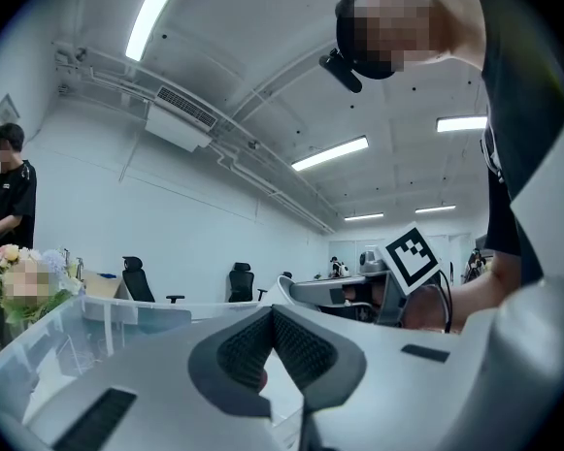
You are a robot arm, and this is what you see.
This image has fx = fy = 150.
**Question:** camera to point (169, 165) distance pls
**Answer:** It's about 1.89 m away.

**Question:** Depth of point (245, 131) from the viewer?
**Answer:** The camera is 1.84 m from point (245, 131).

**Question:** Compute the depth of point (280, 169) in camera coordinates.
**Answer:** Around 3.29 m.

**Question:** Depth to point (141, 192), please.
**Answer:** It's 1.54 m away.

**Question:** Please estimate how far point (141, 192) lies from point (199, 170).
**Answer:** roughly 1.07 m

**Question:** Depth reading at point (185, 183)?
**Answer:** Estimated at 2.11 m.

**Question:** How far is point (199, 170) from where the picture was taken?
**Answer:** 2.32 m from the camera.

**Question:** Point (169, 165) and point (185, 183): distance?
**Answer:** Somewhere around 0.41 m.

